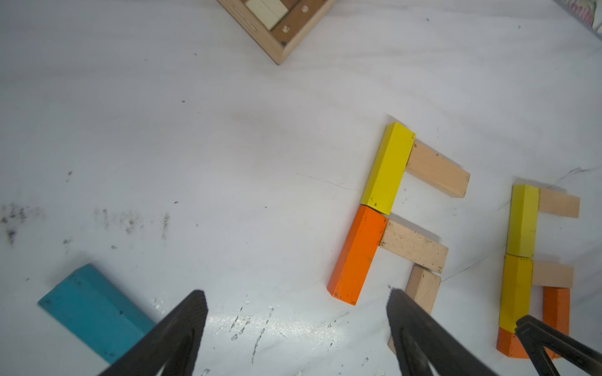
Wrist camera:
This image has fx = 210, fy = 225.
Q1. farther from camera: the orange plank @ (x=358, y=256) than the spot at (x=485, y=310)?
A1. no

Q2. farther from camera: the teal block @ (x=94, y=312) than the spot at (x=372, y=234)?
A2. no

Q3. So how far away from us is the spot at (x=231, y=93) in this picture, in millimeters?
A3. approx. 192mm

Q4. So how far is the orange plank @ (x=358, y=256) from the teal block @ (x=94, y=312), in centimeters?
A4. approx. 21.4cm

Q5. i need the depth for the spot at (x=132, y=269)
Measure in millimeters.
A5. approx. 171mm

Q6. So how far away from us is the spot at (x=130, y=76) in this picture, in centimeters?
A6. approx. 17.1cm

